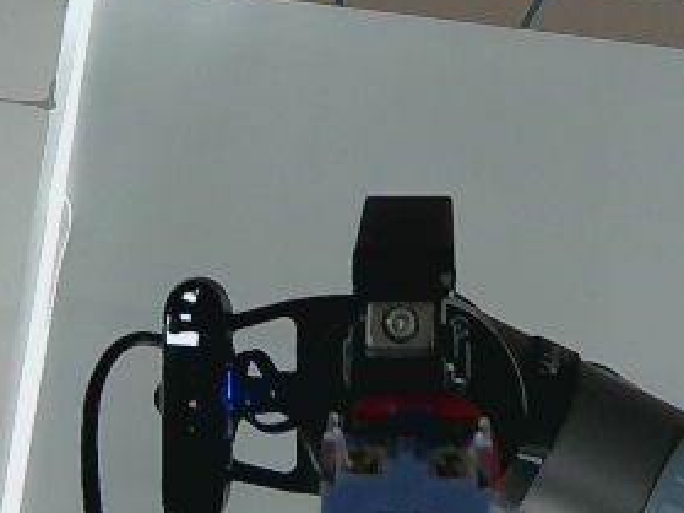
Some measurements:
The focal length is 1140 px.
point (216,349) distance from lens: 42.0 centimetres
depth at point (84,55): 245.7 centimetres
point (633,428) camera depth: 49.6 centimetres
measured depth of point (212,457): 43.9 centimetres
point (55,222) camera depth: 246.4 centimetres
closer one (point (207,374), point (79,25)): point (207,374)
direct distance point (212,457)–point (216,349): 4.6 centimetres
